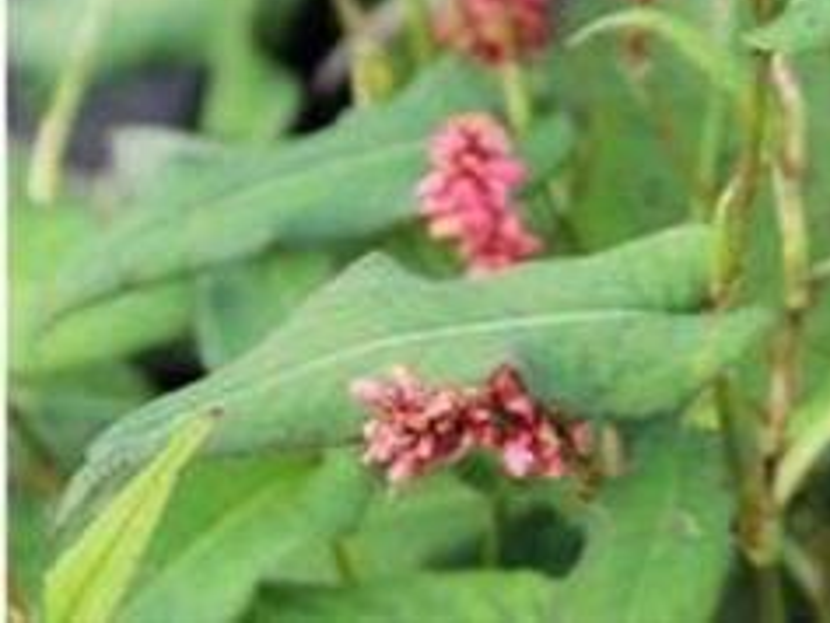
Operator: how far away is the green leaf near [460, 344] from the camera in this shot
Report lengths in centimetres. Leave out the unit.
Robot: 89
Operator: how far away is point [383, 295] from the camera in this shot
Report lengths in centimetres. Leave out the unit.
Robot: 90
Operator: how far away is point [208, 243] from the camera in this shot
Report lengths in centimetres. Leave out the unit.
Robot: 102
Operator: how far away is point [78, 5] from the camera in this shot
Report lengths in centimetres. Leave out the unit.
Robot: 119
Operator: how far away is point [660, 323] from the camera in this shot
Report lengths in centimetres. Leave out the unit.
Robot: 91
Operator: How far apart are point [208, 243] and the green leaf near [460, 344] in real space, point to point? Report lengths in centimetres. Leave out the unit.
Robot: 14
